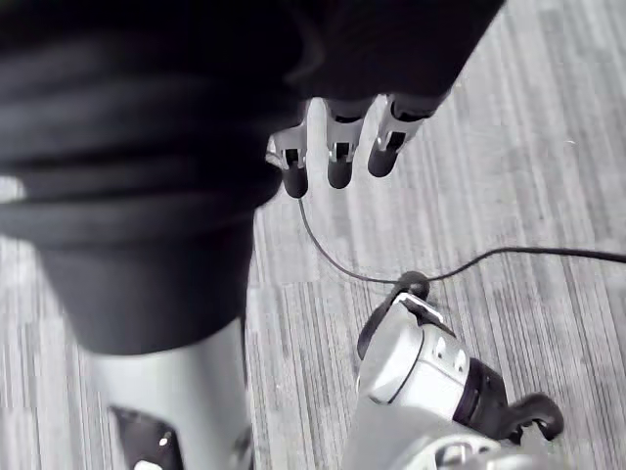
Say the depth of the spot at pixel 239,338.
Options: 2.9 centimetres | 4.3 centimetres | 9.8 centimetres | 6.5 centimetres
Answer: 6.5 centimetres
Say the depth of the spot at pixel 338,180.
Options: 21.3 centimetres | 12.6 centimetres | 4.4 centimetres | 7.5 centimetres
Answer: 21.3 centimetres
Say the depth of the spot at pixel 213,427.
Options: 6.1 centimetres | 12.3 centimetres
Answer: 6.1 centimetres
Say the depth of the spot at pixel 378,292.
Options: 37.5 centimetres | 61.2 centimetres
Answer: 61.2 centimetres
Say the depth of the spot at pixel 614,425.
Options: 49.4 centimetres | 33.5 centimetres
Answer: 49.4 centimetres
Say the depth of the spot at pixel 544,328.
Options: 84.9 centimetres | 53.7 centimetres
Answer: 53.7 centimetres
